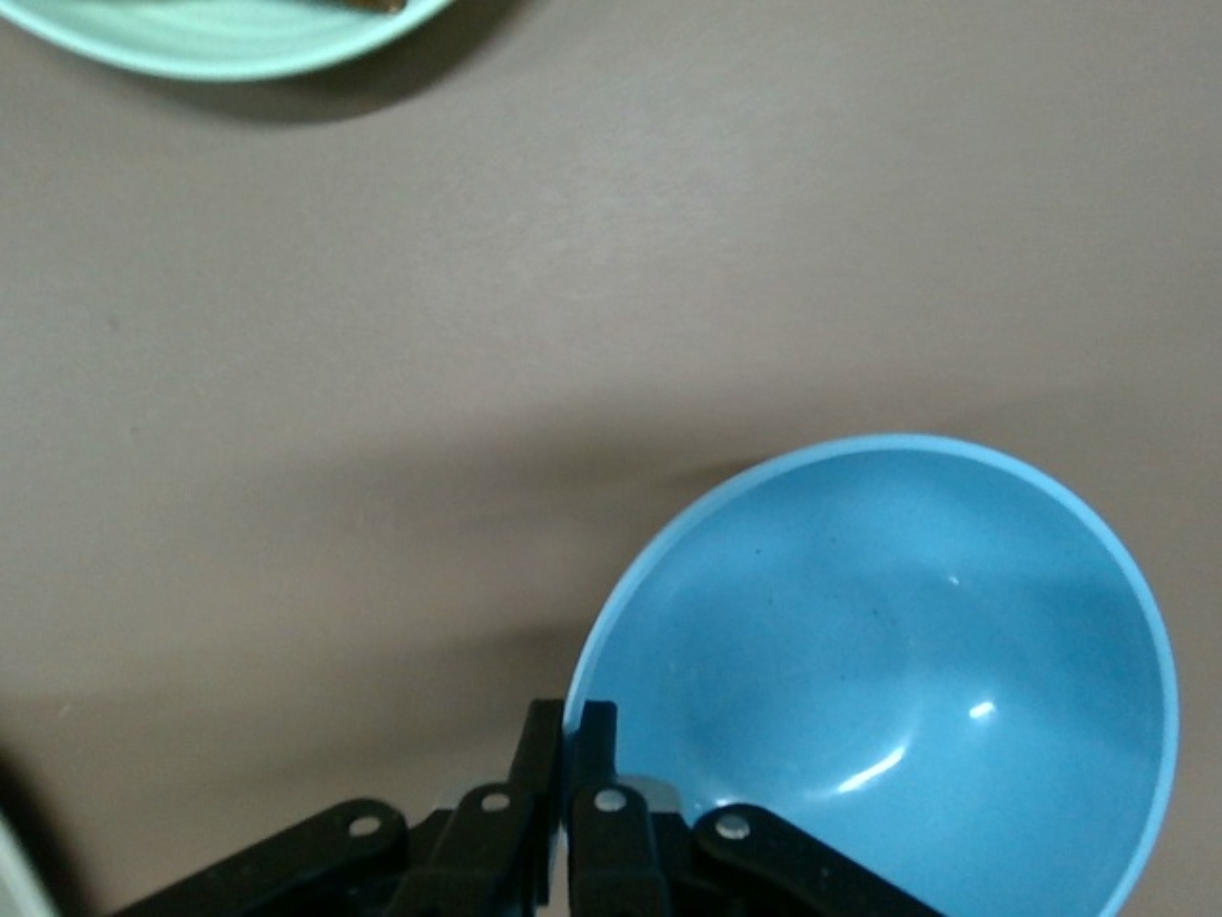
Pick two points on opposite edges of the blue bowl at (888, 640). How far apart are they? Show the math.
Physical span ~ 11.0 cm
Edge pixels: (635, 561), (1174, 755)
Apparent span = sqrt((1174 - 635)**2 + (755 - 561)**2) = 573 px
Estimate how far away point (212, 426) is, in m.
0.222
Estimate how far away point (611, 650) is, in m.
0.173
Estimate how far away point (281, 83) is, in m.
0.203
